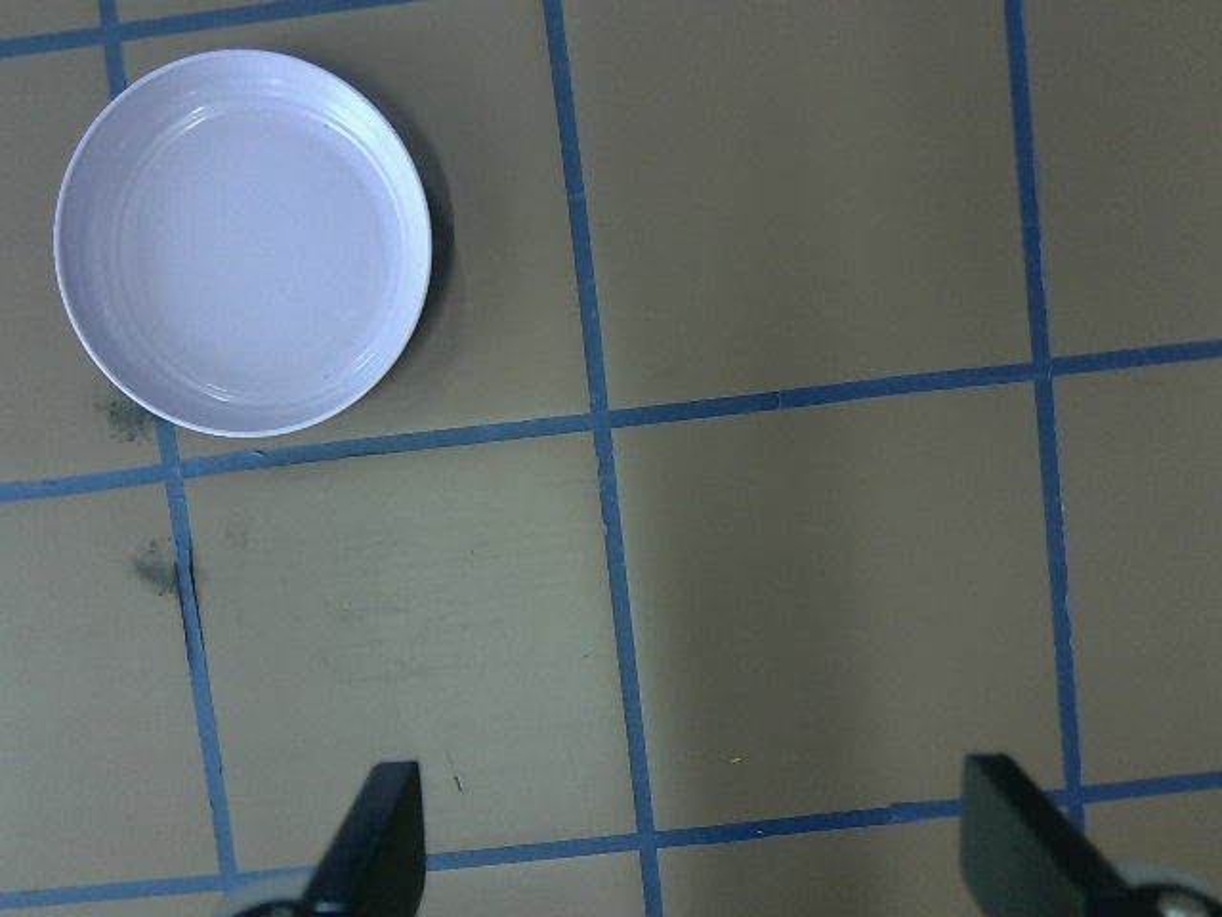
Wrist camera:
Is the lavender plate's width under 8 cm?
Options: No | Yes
No
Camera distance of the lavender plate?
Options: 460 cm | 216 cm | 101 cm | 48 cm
48 cm
